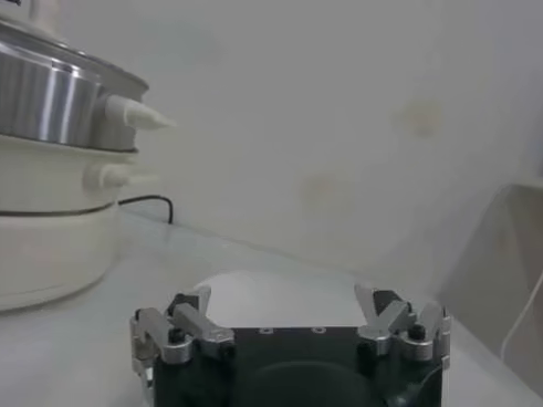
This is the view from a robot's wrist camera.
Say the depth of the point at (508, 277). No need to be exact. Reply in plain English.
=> The point at (508, 277) has a depth from the camera of 72 cm.
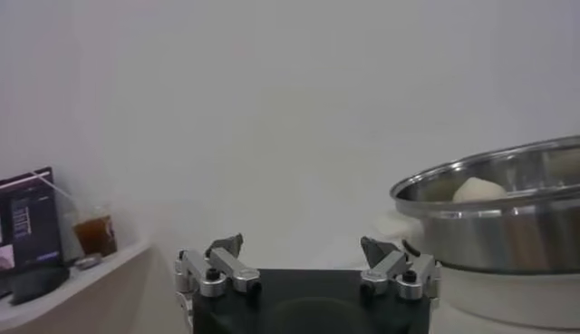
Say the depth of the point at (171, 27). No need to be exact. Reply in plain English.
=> The point at (171, 27) has a depth from the camera of 71 cm.
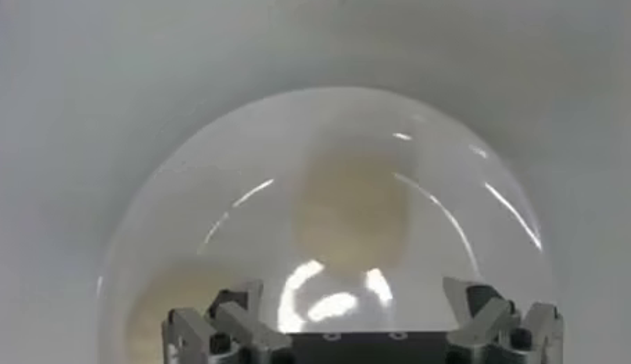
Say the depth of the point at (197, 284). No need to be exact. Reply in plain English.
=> The point at (197, 284) has a depth from the camera of 31 cm.
